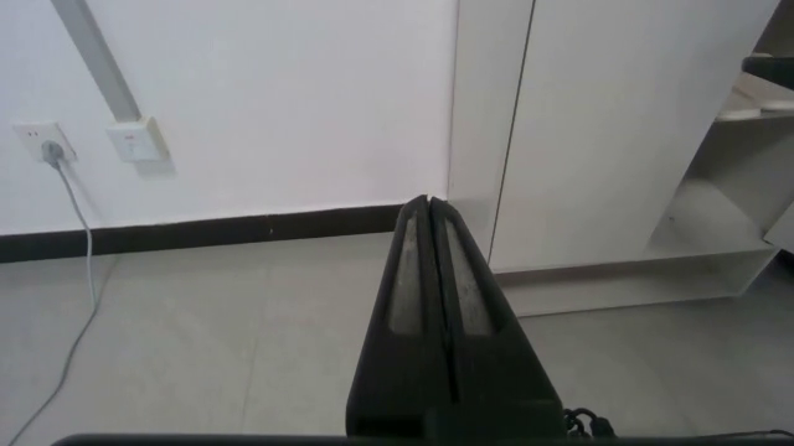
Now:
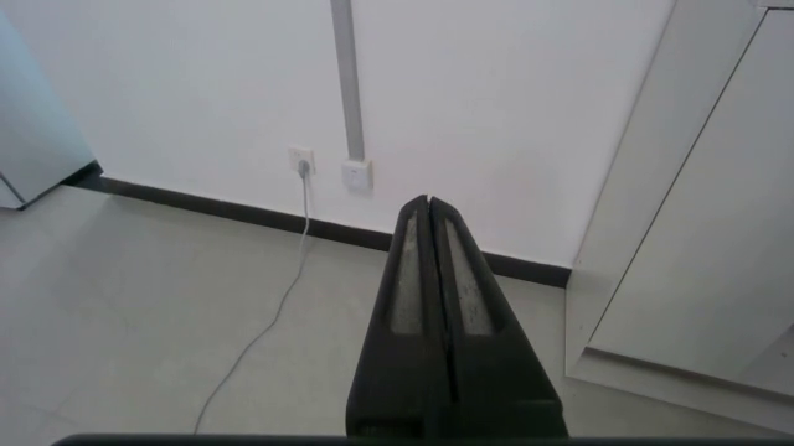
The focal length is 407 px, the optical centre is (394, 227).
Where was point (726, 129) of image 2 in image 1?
out of view
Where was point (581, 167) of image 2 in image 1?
[425, 62]
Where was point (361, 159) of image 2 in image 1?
[136, 117]
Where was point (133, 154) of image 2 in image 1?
out of view
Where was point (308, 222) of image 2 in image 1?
[90, 236]
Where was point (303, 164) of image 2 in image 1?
[49, 147]
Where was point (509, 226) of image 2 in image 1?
[363, 165]
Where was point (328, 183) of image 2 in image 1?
[102, 169]
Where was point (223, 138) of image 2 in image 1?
out of view
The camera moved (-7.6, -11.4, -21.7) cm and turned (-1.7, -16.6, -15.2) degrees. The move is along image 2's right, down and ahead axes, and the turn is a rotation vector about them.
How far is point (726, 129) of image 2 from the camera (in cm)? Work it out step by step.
Match in image 1: out of view, so can't triangulate
Depth ≈ 44.2 cm
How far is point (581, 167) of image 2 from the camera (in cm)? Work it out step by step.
Match in image 1: (425, 62)
Lens distortion: small
With the camera's turn undone = (425, 62) rotated by (1.7, 16.6, 15.2) degrees = (600, 65)
Shift in y = 65 - 167 = -102 px
Pixels from centre = 65 - 227 = -162 px
Depth = (focal length * move down - pixels from centre * move ahead) / shift = (407 * (-11.4) - (-162) * (-21.7)) / (-102) = (-4639.8 - 3515.4) / (-102) = -8155.2 / (-102) = 80.0 cm
